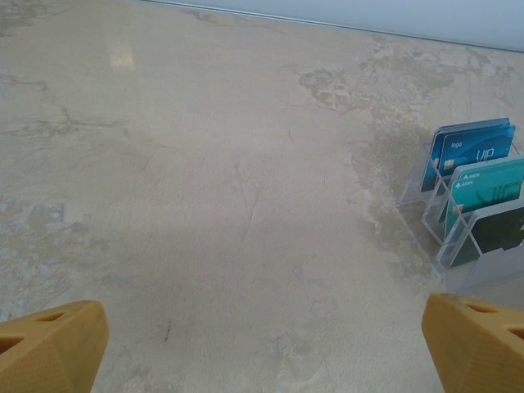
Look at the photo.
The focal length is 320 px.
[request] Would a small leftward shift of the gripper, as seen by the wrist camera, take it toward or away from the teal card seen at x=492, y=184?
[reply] away from
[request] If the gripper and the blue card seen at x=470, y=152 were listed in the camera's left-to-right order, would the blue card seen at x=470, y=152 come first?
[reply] no
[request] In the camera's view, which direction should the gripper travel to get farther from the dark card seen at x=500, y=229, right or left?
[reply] left
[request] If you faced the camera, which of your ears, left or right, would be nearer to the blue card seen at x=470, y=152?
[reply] left
